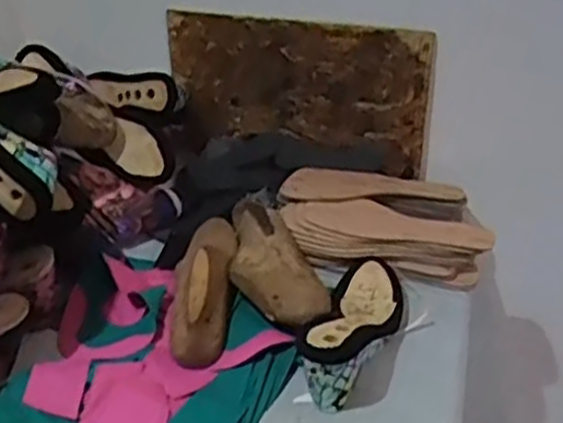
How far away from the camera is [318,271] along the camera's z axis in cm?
91.0

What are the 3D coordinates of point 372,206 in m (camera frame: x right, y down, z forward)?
(0.114, -0.007, 0.916)

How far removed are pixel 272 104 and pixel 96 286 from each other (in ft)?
1.114

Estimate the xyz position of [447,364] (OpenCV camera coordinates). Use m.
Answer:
(0.185, 0.170, 0.815)

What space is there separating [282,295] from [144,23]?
43.5 centimetres

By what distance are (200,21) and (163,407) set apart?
19.46 inches

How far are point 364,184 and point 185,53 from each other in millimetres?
299

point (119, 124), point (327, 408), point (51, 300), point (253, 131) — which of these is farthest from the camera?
point (253, 131)

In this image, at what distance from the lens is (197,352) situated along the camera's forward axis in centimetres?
76.5

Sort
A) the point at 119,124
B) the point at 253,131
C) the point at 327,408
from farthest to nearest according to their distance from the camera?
the point at 253,131
the point at 119,124
the point at 327,408

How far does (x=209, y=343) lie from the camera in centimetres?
77.6

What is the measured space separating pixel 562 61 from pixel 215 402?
0.469m

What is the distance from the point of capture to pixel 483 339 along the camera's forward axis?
3.727 feet

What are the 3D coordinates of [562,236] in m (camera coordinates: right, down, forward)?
(0.374, 0.034, 0.967)

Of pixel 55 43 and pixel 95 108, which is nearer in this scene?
pixel 95 108

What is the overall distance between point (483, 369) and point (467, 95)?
48.4 cm

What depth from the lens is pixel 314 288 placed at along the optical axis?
803mm

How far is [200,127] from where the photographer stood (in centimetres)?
103.7

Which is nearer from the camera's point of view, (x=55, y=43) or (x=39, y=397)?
(x=39, y=397)

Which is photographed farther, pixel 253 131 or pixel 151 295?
pixel 253 131

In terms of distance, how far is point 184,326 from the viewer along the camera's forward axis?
0.764 meters

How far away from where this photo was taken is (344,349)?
0.695 m

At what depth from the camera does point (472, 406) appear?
1.196 m
